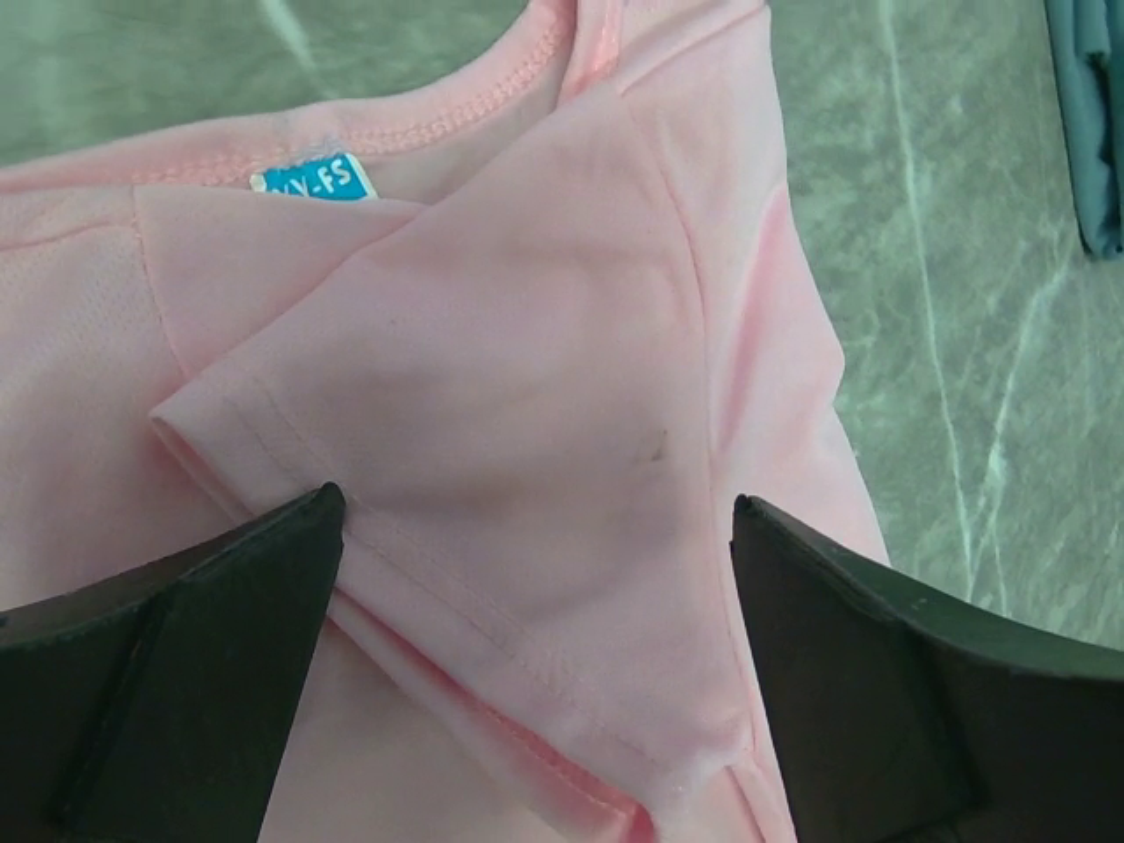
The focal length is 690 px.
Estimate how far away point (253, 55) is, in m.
0.147
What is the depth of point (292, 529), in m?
0.125
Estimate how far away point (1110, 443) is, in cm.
32.2
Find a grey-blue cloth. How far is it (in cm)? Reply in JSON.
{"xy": [1095, 123], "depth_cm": 30.0}
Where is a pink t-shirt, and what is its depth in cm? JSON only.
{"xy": [540, 352], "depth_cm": 16.9}
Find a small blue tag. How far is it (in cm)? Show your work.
Position in the image: (338, 176)
Endpoints: (252, 176), (366, 176)
Size in pixels = 366 − 252 = 114 px
Real size ≈ 2.4 cm
Depth = focal length × real size / size in pixels = 690 × 2.4 / 114 = 14.5 cm
